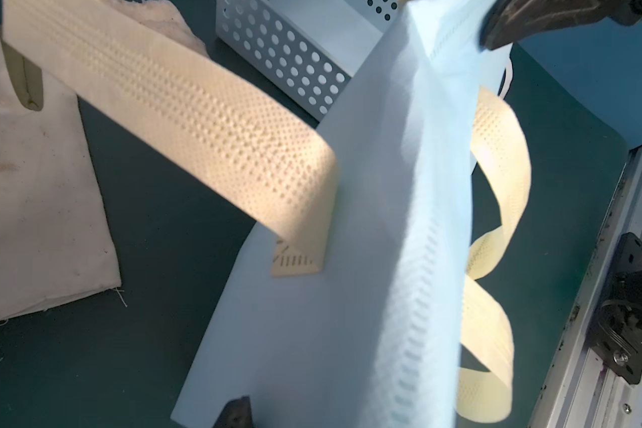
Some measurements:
Question: How far would the fingers have to move in a straight line to touch the basket at x=307, y=10? Report lengths in inches.
Answer: 17.5

